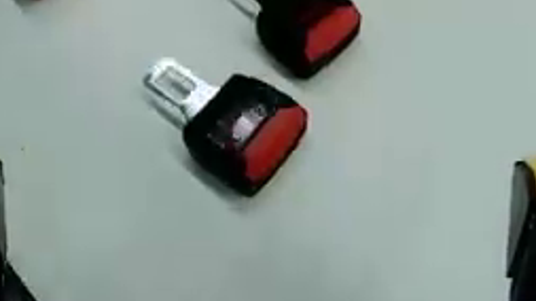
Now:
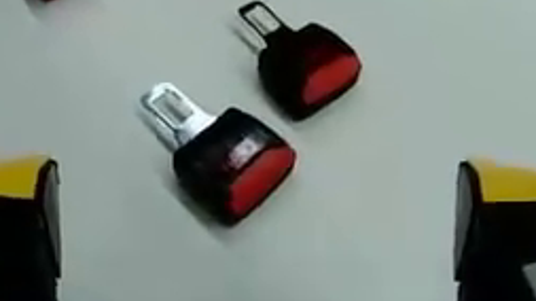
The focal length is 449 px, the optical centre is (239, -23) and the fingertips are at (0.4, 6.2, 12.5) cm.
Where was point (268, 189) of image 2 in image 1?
[283, 153]
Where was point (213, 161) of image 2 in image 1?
[223, 131]
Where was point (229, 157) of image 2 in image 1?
[240, 125]
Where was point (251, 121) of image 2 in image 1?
[257, 86]
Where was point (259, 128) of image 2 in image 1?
[266, 91]
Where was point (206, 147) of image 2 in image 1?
[215, 118]
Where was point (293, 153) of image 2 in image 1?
[304, 112]
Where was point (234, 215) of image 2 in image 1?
[251, 183]
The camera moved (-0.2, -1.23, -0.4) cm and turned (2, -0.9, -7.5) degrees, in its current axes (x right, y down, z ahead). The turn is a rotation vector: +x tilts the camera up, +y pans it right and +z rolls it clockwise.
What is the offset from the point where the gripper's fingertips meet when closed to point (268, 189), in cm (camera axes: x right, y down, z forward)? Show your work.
Match in image 1: (283, 153)
Lens distortion: too large to triangulate
Depth ≈ 21.4 cm
Right of the camera ≈ 1.5 cm
Down from the camera ≈ 11.0 cm
From the fingertips = (right, down, depth) - fingertips = (1.5, 11.0, 21.4) - (0.4, 6.2, 12.5) = (1.1, 4.8, 8.9) cm
Is that point where the fingertips would close? no
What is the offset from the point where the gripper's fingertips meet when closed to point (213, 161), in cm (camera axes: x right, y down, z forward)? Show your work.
Match in image 1: (223, 131)
Lens distortion: too large to triangulate
Depth ≈ 21.0 cm
Right of the camera ≈ -1.3 cm
Down from the camera ≈ 9.1 cm
From the fingertips = (right, down, depth) - fingertips = (-1.3, 9.1, 21.0) - (0.4, 6.2, 12.5) = (-1.7, 2.9, 8.5) cm
Is that point where the fingertips would close? no
